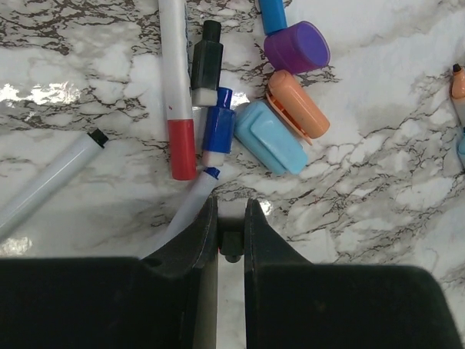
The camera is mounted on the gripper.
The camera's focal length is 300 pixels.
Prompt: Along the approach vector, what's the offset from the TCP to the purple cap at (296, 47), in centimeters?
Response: Approximately 5.8 cm.

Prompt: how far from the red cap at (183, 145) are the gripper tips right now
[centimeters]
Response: Approximately 3.9 cm.

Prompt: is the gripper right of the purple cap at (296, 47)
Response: No.

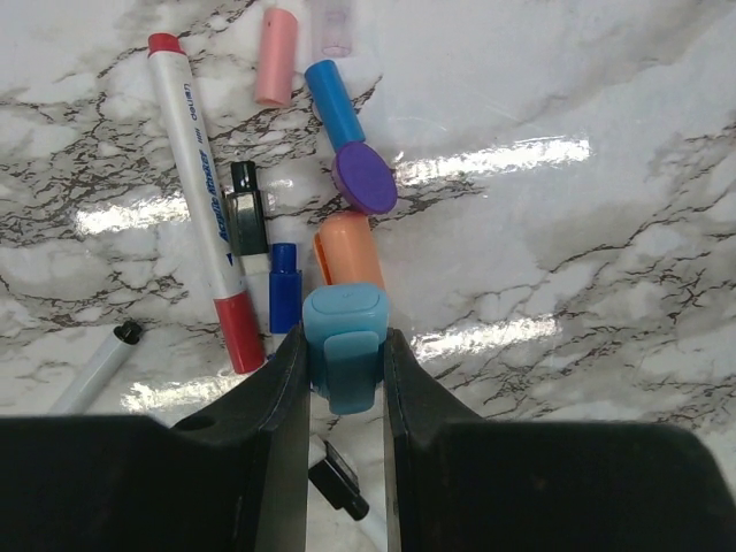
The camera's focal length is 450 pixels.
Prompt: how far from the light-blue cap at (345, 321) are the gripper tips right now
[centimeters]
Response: Approximately 2.5 cm.

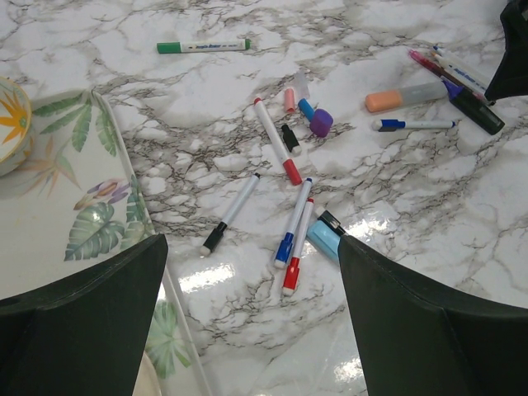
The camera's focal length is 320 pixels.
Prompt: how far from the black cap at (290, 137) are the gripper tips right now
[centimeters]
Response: Approximately 26.4 cm.

